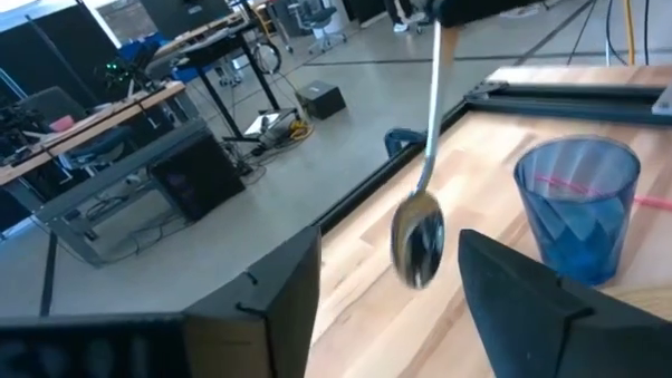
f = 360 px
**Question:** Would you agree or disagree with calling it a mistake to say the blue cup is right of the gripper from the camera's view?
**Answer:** disagree

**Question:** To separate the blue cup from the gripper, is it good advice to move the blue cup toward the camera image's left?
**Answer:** no

